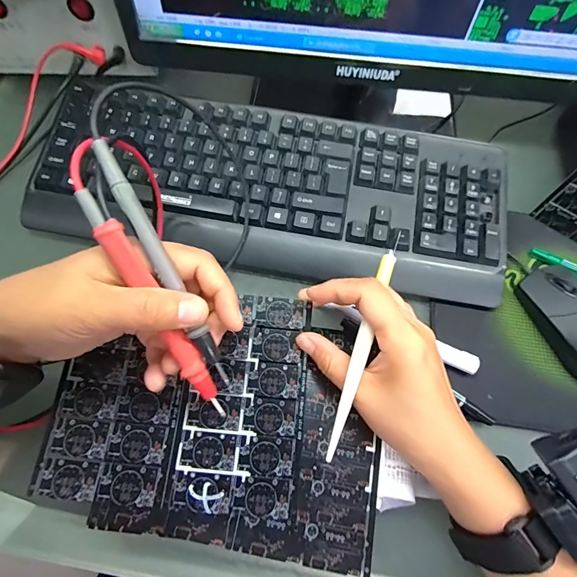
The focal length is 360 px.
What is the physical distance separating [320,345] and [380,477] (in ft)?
0.31

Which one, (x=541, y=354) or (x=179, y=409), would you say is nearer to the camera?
(x=179, y=409)

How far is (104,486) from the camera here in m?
0.22

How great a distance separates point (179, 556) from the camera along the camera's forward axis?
0.825 ft

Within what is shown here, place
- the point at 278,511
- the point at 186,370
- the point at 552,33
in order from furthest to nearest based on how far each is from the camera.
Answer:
the point at 552,33, the point at 278,511, the point at 186,370

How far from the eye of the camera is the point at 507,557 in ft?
0.66

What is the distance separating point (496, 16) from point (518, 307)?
24.0cm

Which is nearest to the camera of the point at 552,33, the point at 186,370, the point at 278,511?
the point at 186,370

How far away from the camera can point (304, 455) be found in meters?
0.24

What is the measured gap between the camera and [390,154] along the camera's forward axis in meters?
0.34

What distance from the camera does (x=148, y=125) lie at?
1.117 ft

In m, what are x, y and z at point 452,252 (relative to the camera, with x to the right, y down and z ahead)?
(0.144, -0.032, 0.315)

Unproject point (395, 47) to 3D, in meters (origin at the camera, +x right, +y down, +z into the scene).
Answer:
(0.092, -0.208, 0.310)

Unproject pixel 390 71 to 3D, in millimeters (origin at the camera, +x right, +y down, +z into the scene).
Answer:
(92, -196, 325)

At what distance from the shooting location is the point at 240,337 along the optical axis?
25.6 centimetres

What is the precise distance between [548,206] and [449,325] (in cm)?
15.8

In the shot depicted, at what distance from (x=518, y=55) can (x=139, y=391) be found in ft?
1.33

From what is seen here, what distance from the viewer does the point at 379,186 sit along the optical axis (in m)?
0.33

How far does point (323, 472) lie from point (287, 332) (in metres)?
0.10

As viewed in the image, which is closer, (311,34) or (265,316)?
(265,316)

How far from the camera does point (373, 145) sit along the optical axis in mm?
339

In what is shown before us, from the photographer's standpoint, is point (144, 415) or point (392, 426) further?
point (144, 415)

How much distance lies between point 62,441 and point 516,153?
0.56 m
